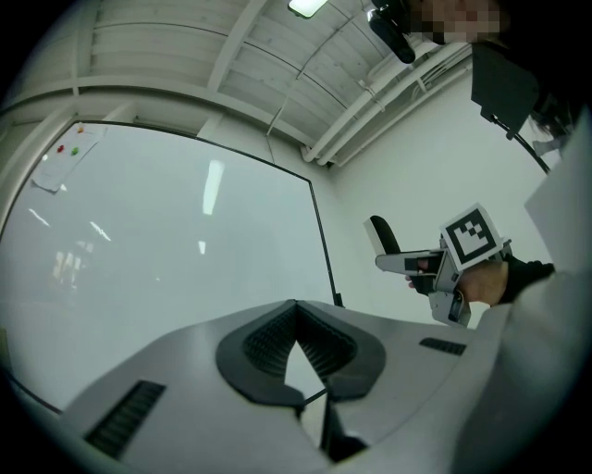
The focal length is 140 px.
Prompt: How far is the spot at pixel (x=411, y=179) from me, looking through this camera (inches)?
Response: ~40.5 inches

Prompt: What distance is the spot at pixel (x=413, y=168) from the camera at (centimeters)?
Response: ~101.4 centimeters

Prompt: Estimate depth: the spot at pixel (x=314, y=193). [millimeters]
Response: ~1365 millimeters

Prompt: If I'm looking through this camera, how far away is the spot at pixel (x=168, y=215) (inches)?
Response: ~11.2 inches

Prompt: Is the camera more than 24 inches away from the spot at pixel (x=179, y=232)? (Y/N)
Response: N

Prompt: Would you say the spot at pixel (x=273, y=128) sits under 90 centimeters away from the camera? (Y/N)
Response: N

